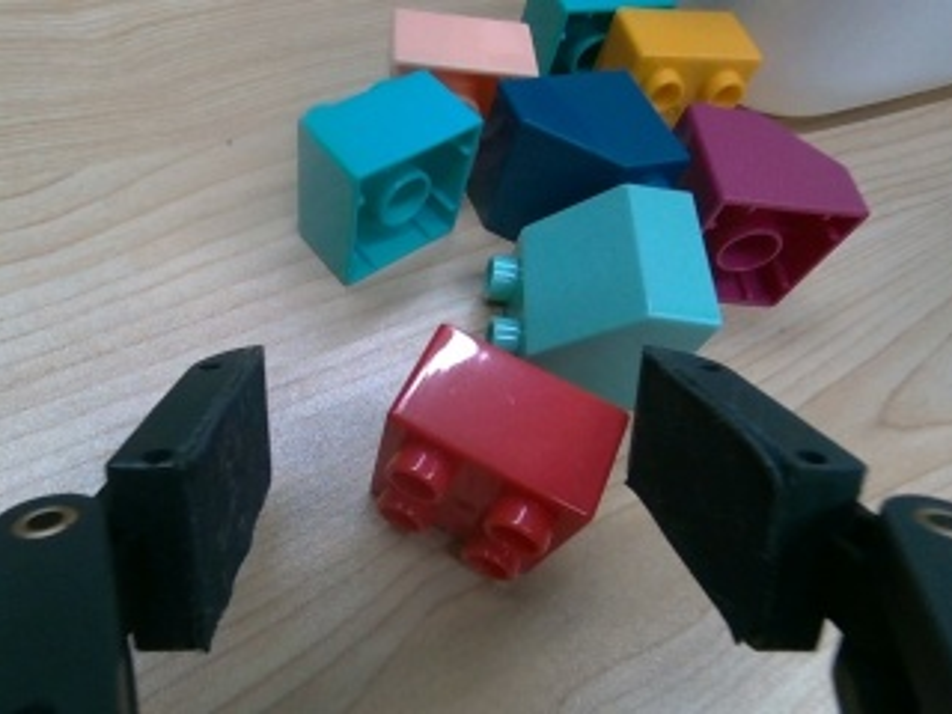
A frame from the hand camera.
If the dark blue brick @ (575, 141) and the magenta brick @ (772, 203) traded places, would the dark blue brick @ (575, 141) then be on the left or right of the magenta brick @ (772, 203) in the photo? right
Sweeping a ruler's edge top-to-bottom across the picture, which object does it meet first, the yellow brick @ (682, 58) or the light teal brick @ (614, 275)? the yellow brick
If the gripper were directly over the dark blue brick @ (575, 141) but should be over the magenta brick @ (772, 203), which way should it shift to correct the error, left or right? right
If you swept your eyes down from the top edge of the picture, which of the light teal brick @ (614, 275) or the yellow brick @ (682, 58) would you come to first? the yellow brick
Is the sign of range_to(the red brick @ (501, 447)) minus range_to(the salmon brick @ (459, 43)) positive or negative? negative
